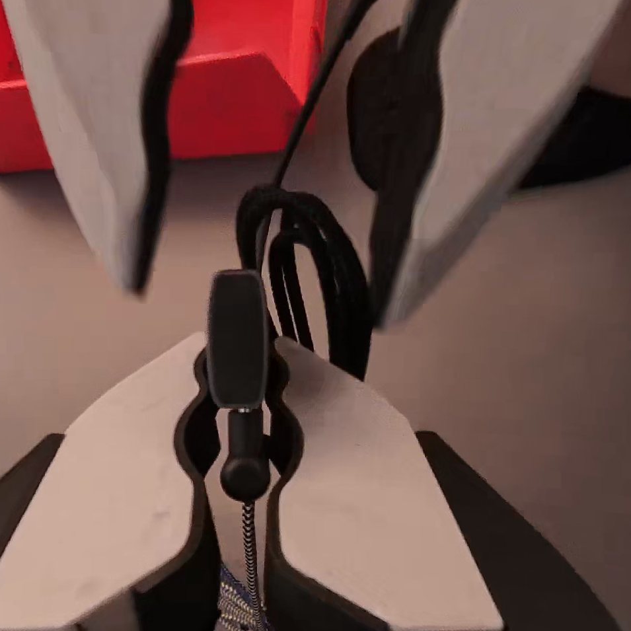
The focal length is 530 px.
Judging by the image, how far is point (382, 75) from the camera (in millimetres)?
383

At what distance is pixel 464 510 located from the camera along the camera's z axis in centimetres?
8.0

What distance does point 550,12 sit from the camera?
0.078 m

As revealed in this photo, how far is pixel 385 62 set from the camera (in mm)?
386

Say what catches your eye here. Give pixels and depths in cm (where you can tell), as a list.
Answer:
- black coiled cable [300, 279]
- braided lead [251, 547]
- thin black hub [235, 327]: 8.1 cm

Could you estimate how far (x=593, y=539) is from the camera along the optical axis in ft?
0.957

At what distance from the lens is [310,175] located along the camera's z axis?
0.389 metres

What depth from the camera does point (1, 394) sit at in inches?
14.43
